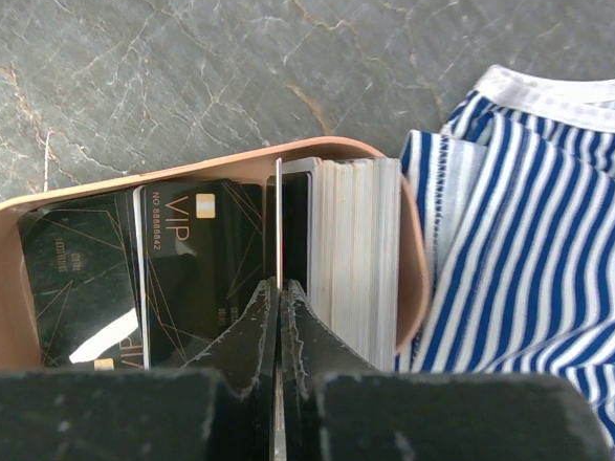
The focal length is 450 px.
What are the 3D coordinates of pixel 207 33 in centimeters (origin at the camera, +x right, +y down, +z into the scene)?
(-4.8, -9.4, 21.5)

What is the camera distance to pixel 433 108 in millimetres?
237

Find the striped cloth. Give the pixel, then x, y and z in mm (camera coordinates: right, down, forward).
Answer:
(576, 279), at (123, 22, 211)

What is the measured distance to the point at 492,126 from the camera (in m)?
0.21

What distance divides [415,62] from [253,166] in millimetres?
109

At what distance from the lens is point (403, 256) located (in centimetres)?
19.1

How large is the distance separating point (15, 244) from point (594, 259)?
261 mm

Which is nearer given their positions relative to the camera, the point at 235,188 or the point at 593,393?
the point at 235,188

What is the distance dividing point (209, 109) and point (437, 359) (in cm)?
15.8

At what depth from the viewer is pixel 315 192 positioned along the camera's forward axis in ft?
0.56

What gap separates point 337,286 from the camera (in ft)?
0.57

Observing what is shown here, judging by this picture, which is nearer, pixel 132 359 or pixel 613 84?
pixel 132 359

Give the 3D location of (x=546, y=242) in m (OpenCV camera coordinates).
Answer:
(0.109, 0.006, 0.212)

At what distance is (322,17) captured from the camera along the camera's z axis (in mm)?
224

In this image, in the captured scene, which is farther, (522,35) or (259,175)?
(522,35)

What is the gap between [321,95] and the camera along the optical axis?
0.23 meters

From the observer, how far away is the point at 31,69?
7.99 inches

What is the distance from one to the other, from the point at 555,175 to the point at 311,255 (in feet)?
0.41
